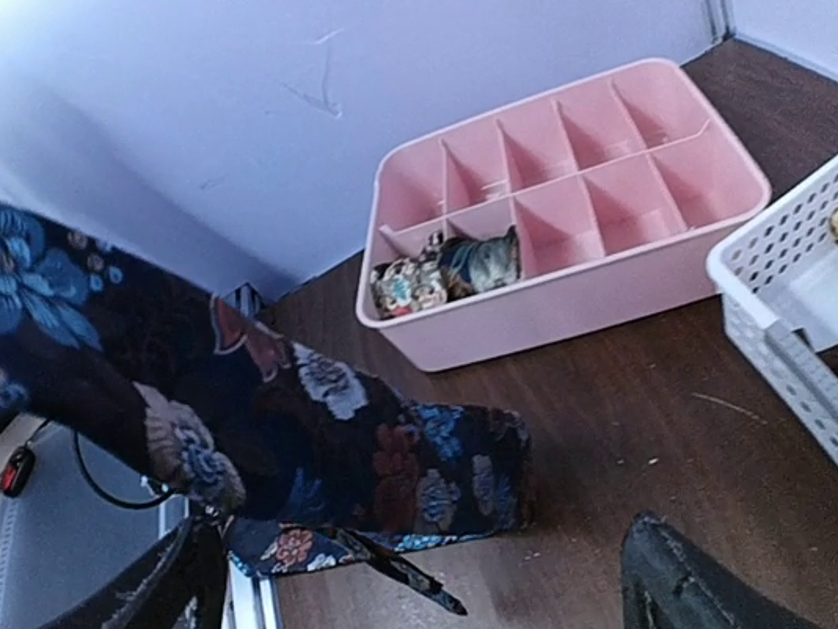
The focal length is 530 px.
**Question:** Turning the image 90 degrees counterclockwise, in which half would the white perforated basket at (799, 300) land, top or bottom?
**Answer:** top

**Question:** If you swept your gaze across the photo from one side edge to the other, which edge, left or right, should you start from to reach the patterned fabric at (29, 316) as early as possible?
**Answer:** left

